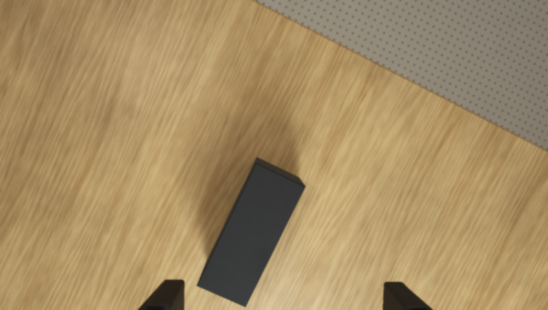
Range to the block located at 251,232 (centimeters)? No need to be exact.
~23 centimeters.

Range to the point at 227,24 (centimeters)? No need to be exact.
~26 centimeters.

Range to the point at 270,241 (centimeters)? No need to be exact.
~23 centimeters.

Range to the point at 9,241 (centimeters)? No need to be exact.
~27 centimeters.

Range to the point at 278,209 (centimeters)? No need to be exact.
~23 centimeters.

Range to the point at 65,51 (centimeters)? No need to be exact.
~25 centimeters.

